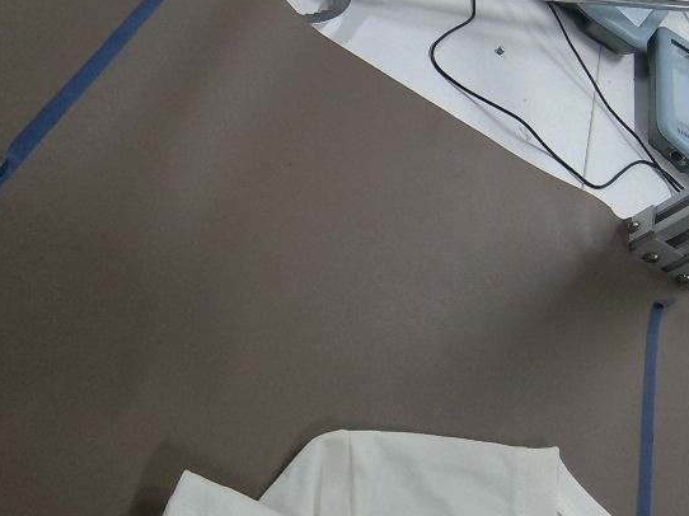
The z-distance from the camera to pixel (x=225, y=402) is 28 centimeters.
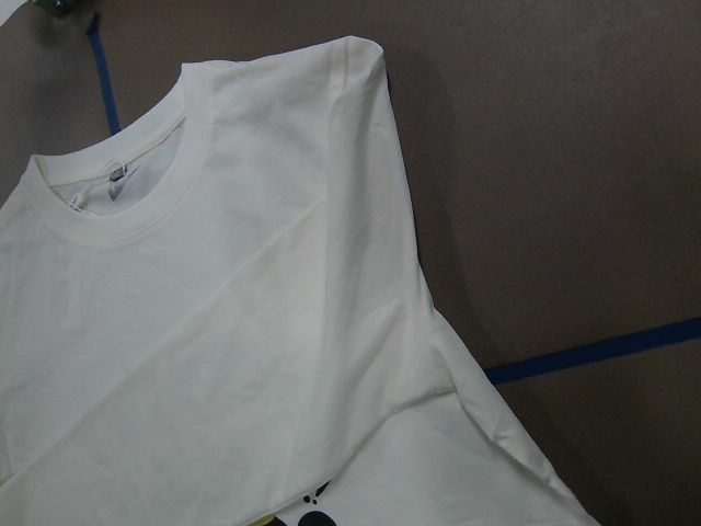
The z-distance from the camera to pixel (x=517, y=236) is 29 centimeters.
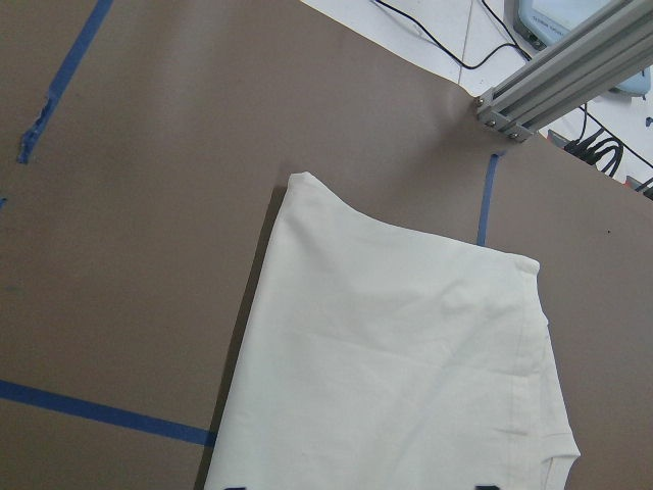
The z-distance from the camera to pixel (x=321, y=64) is 46 centimeters.
